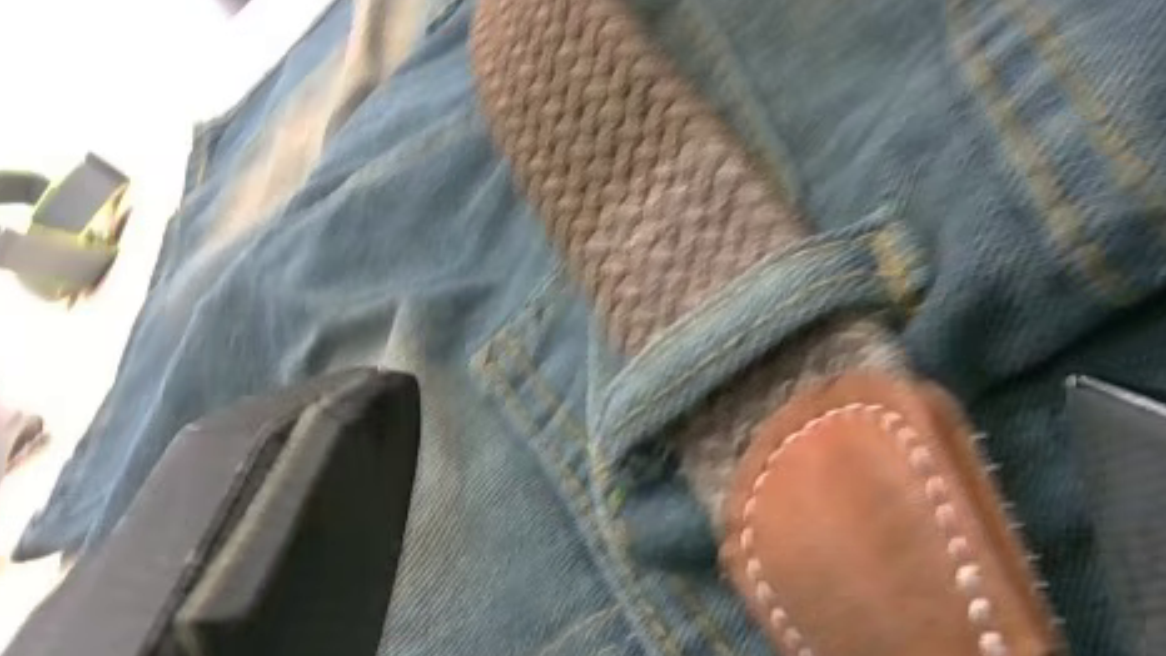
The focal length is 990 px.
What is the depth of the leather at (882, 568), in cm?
10.4
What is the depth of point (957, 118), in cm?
12.0
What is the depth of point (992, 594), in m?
0.091
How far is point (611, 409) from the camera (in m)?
0.127
